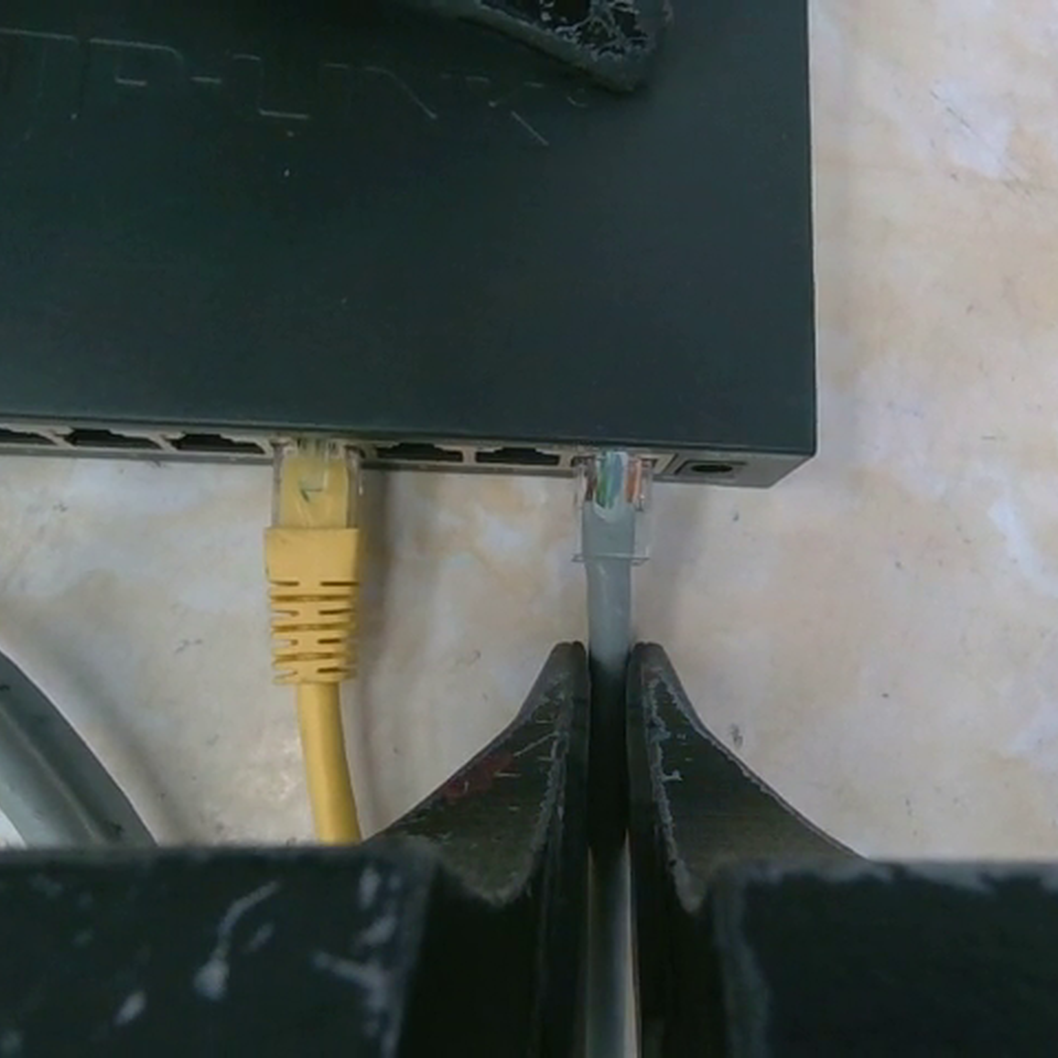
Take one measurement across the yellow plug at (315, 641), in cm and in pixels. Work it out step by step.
Real span ≈ 1.1 cm
Opposite edges: (274, 641), (351, 641)
Span in the image = 351 - 274 = 77 px
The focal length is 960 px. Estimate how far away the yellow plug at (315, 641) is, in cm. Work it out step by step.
Depth = focal length × real span / span in the image = 960 × 1.1 / 77 = 13.7 cm
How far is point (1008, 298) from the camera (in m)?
0.18
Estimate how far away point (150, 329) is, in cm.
12.6
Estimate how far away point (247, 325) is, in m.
0.13
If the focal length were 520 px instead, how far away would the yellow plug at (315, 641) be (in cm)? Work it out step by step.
Depth = focal length × real span / span in the image = 520 × 1.1 / 77 = 7.4 cm
